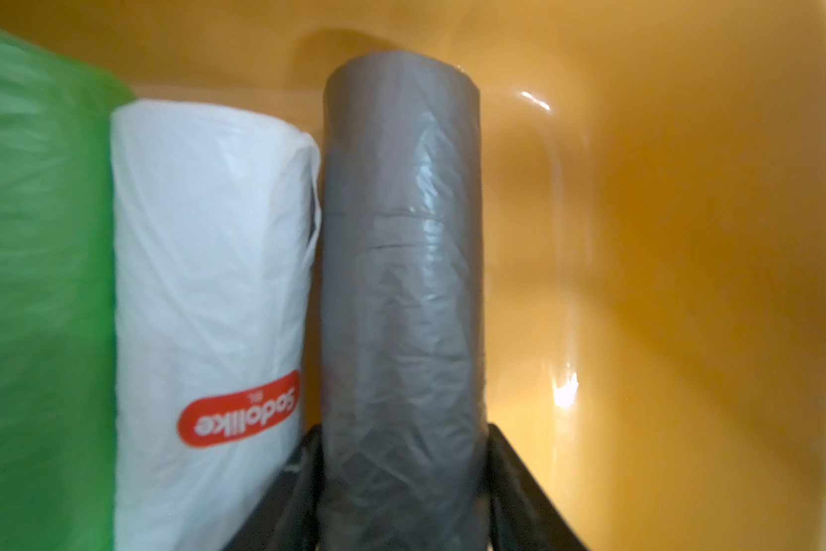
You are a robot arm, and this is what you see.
[request] You're looking through the wrist camera. How would you move to aim straight at the white roll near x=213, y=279? In mm, please. Answer in JSON. Use signs: + is right and up.
[reply] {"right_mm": -39, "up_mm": 52}
